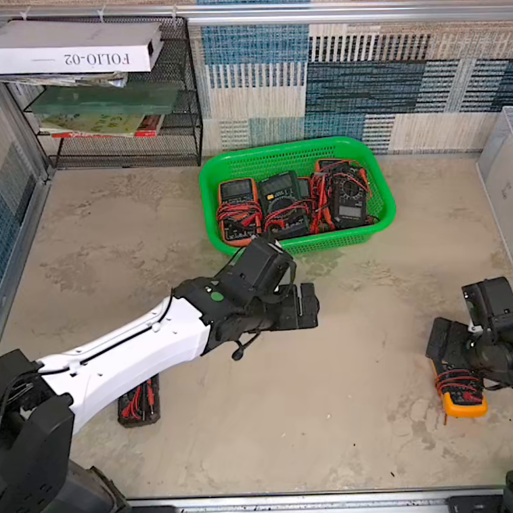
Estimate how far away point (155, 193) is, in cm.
118.7
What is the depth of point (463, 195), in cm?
115.6
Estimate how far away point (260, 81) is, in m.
1.107
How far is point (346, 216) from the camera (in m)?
0.984
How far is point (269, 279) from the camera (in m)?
0.662
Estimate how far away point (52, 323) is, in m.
0.985
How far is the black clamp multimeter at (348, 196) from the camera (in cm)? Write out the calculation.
Edges: (348, 166), (348, 225)
Real span ≈ 11.5 cm
Span in the image = 225 − 166 = 59 px
Focal length ≈ 510 px
Distance = focal length × real span ÷ span in the image = 510 × 11.5 ÷ 59 = 99.4 cm
